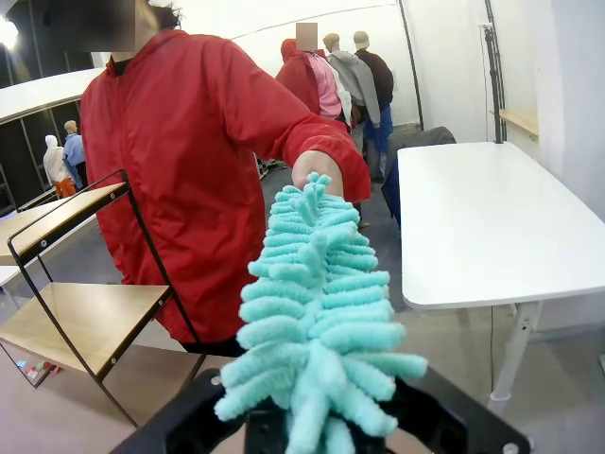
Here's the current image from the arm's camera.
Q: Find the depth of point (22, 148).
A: 463.8 centimeters
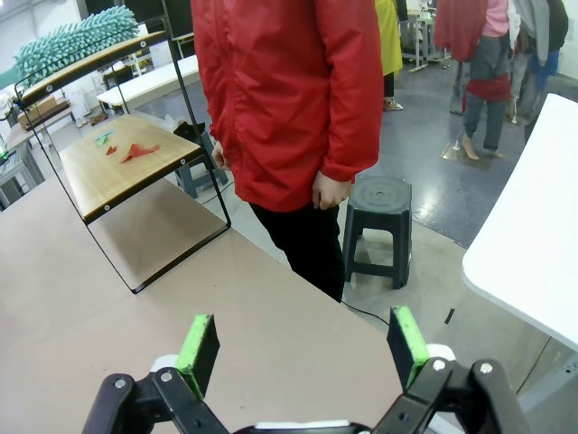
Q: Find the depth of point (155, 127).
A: 57.9 centimeters
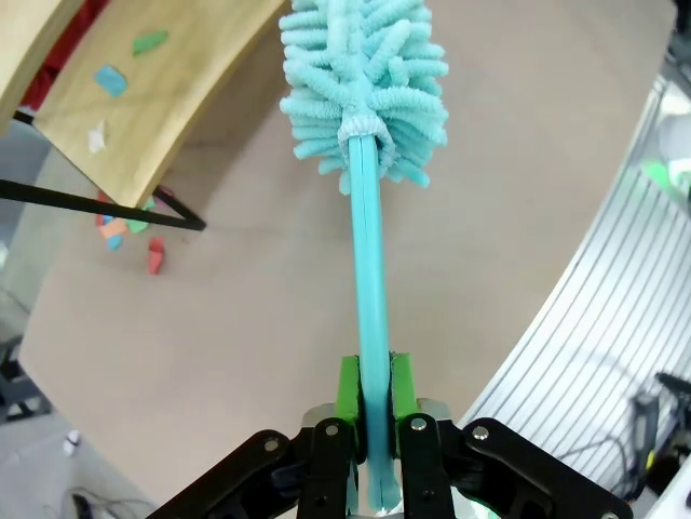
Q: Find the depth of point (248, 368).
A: 46.1 centimeters
